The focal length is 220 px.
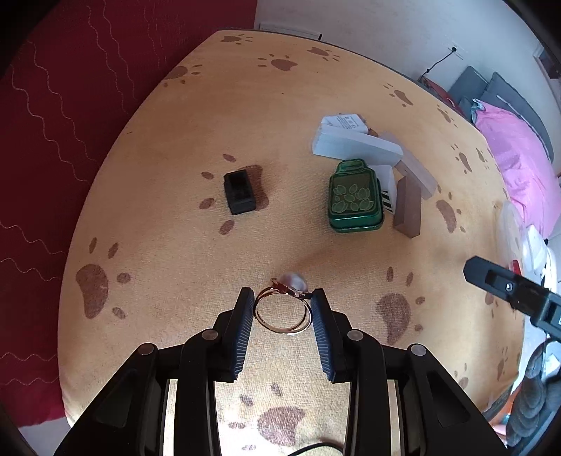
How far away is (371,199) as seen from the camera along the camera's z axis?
146mm

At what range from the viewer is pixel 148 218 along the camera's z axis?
15.1 centimetres

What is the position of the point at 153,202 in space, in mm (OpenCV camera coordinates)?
(-106, -30, 155)

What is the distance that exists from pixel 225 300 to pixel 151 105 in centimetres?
23.7

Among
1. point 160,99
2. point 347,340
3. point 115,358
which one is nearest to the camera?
point 347,340

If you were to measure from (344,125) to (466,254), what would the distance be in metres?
0.22

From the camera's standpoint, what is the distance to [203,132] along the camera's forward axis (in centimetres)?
18.4

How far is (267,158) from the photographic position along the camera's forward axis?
0.611 feet

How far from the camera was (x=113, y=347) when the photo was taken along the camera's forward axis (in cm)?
11.4

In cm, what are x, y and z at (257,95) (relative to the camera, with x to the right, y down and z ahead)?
(-2.7, -16.7, 21.3)

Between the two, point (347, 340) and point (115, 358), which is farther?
point (115, 358)

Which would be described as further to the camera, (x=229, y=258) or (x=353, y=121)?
(x=353, y=121)

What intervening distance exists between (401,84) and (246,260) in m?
0.45

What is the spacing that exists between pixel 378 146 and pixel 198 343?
207mm

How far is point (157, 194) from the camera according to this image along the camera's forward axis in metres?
0.16

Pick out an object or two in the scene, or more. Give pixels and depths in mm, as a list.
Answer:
- pale pearl [284, 308]: 150 mm

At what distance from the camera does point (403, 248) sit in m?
0.18

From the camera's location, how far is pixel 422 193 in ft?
0.68
